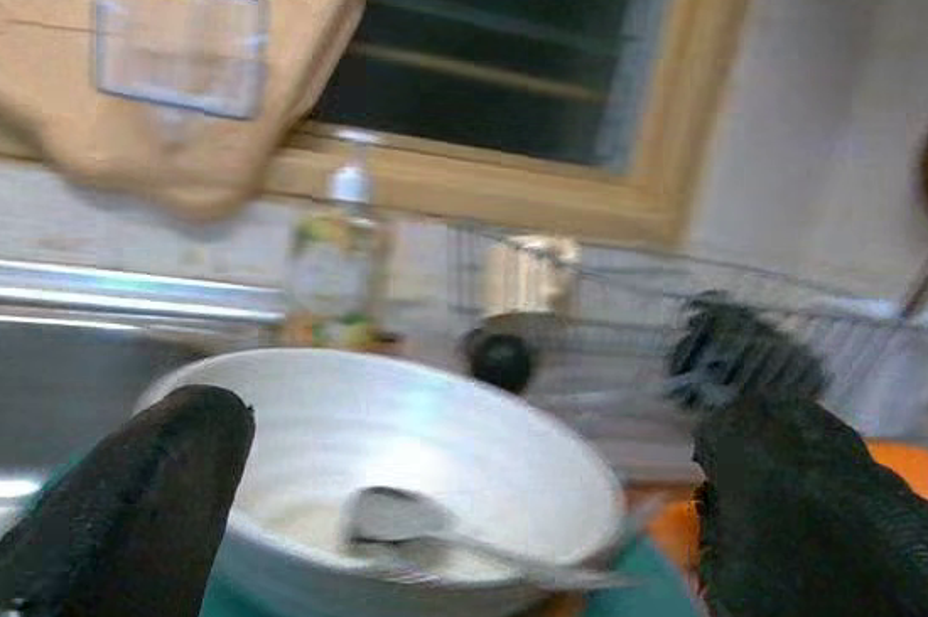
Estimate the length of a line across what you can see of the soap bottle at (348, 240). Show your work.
Real size ≈ 7.3 cm
Edges: (295, 235), (389, 245)
Size in pixels = √((389 − 295)² + (245 − 235)²) = 95 px
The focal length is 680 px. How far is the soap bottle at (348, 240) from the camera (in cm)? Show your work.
Distance from the camera = focal length × real size ÷ size in pixels = 680 × 7.3 ÷ 95 = 52.3 cm
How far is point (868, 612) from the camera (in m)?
0.067
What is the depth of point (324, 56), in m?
0.607
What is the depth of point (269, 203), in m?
0.618
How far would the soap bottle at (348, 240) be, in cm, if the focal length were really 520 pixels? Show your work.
Distance from the camera = focal length × real size ÷ size in pixels = 520 × 7.3 ÷ 95 = 40.0 cm
